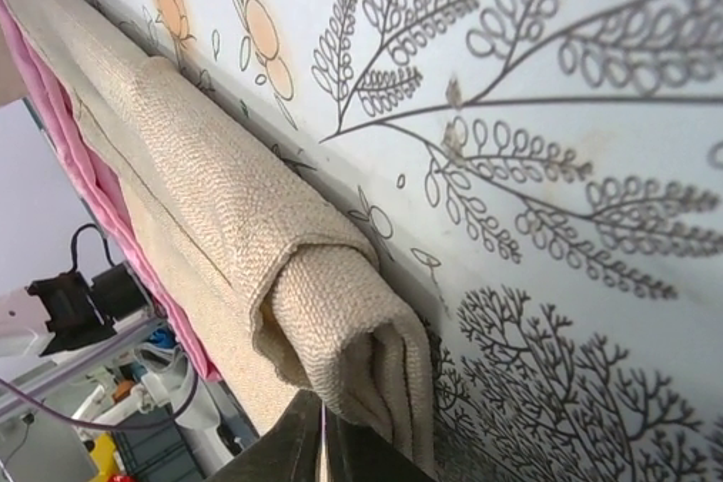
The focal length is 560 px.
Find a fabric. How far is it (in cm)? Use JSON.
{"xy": [290, 265], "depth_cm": 9.2}
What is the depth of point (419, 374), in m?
0.096
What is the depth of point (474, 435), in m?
0.101
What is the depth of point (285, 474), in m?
0.086
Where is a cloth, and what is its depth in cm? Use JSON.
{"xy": [116, 217], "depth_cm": 35.9}
